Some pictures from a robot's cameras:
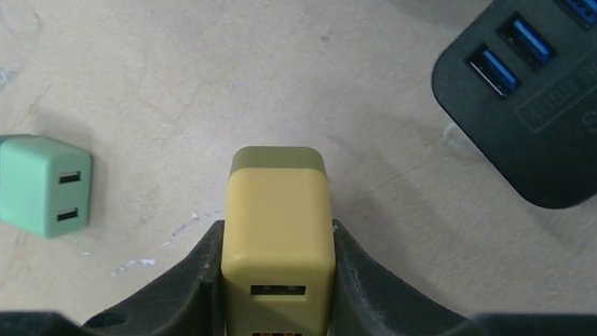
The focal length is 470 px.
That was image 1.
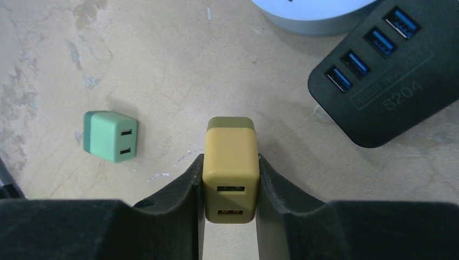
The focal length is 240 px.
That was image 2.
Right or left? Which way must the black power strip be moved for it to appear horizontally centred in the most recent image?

left

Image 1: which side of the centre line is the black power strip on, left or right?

right

